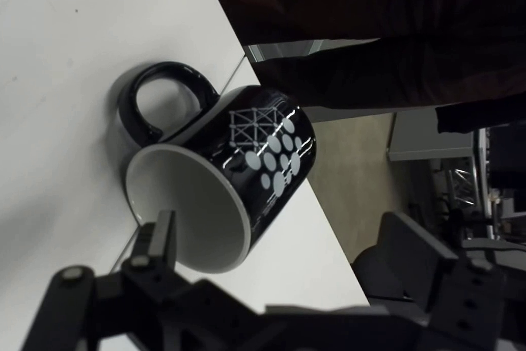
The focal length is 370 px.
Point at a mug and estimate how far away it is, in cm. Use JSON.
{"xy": [221, 171], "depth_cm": 17.1}
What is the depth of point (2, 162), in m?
0.18
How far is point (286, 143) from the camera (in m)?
0.21
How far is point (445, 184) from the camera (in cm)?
486.8
